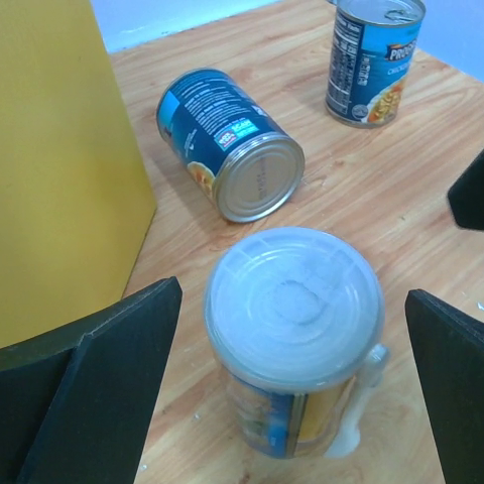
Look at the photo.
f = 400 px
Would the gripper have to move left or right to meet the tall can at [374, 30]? right
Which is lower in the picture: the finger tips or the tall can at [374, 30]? the finger tips
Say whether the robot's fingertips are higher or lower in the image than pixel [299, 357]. higher
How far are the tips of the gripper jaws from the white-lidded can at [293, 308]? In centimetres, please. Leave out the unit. 1.1
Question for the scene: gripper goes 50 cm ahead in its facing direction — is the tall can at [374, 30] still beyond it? no
